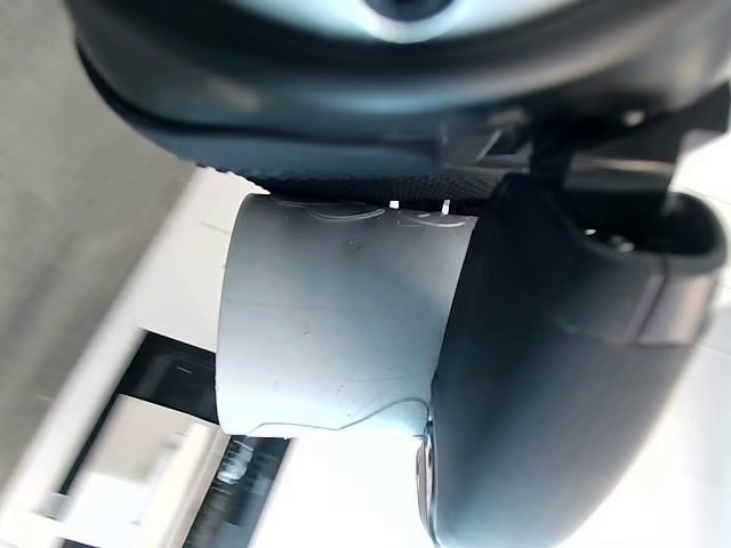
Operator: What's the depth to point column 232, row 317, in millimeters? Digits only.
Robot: 75
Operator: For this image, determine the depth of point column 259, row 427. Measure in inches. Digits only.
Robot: 3.3
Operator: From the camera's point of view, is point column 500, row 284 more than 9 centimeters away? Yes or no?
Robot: No.
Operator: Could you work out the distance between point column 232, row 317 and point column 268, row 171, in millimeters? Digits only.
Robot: 33
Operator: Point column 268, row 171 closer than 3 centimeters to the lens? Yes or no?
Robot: No.
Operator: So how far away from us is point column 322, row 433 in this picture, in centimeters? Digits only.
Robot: 7.9
